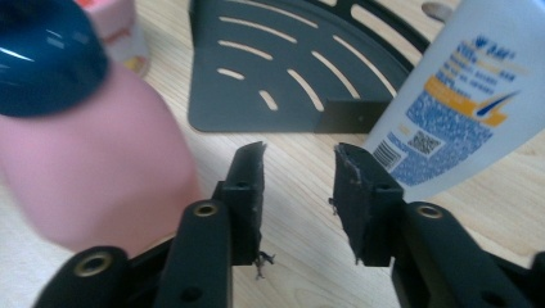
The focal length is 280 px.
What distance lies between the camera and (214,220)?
6.6cm

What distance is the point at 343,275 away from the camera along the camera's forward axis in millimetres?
174

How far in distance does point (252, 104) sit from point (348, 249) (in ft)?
0.445

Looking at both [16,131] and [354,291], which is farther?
[354,291]

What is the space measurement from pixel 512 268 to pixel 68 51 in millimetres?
127

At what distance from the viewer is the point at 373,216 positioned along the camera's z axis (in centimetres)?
7.5

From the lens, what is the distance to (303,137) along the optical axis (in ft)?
0.747

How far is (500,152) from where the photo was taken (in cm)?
13.2

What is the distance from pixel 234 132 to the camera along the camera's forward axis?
222 millimetres

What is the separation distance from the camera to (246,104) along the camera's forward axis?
0.776ft

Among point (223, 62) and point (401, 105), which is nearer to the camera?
point (401, 105)

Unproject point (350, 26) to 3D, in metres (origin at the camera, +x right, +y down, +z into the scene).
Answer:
(0.087, -0.142, 0.311)

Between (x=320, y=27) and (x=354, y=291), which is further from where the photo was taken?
(x=320, y=27)

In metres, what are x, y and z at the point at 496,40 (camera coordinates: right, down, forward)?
(0.082, -0.041, 0.101)

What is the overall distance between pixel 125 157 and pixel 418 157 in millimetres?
146

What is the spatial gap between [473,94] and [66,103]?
0.500ft

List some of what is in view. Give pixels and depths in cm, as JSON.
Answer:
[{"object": "white bottle", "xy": [463, 96], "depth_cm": 11.9}, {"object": "pink bottle", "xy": [82, 135], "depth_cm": 9.4}]

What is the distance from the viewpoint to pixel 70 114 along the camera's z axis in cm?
9.1
